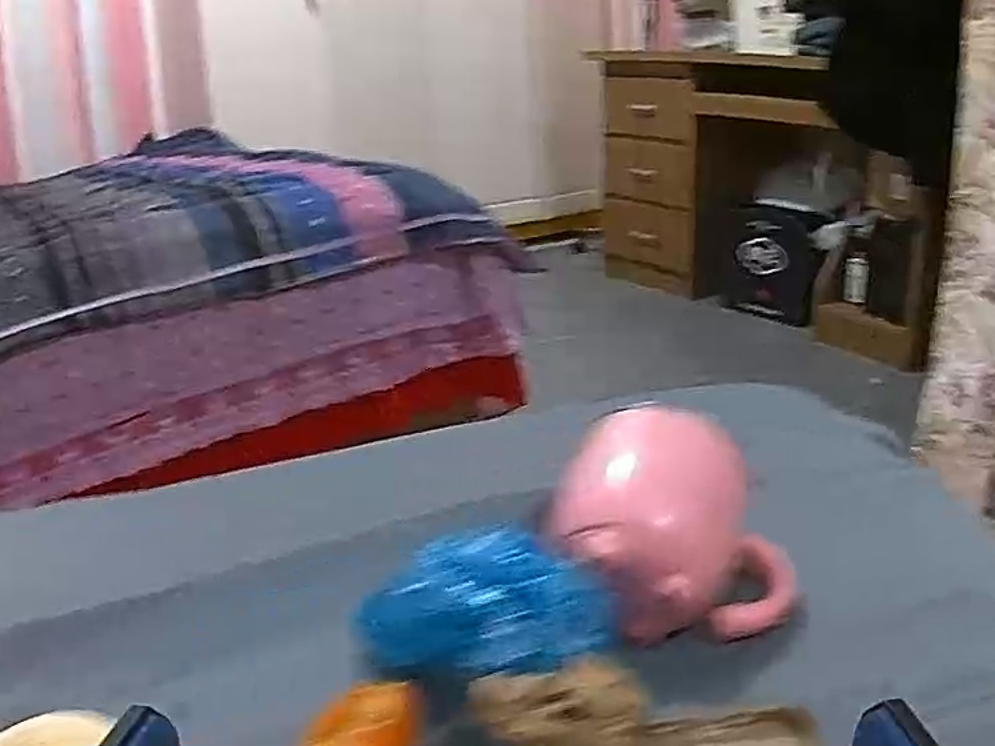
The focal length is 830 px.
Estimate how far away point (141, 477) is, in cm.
108.8
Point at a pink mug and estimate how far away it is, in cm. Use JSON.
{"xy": [648, 505], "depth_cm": 29.9}
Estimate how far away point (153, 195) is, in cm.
122.3
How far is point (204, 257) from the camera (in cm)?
105.9
